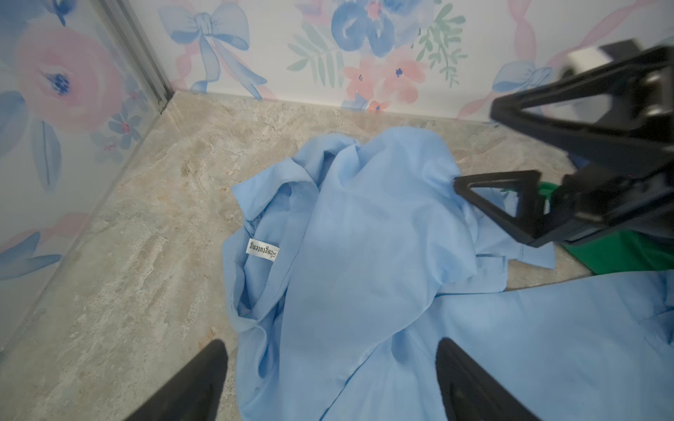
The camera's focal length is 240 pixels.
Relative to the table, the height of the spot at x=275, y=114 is 0.0 centimetres.
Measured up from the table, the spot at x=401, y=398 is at 5.4 centimetres.
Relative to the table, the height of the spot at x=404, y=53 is 8.5 centimetres.
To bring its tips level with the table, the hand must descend 18.3 centimetres.
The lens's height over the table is 29.0 centimetres.
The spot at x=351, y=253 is 8.8 centimetres above the table.
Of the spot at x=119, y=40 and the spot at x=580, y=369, the spot at x=119, y=40 is higher.
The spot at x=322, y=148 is 9.9 centimetres above the table.
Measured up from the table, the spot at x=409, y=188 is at 10.5 centimetres.
